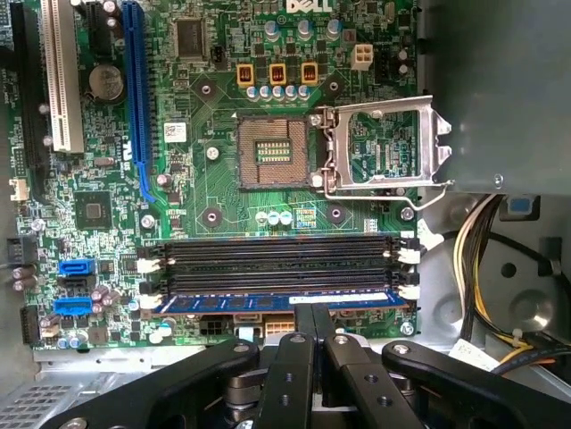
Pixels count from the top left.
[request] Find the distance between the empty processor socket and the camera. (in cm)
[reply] Around 21 cm.
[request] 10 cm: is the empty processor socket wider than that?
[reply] Nope.
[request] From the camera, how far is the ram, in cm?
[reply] Around 20 cm.
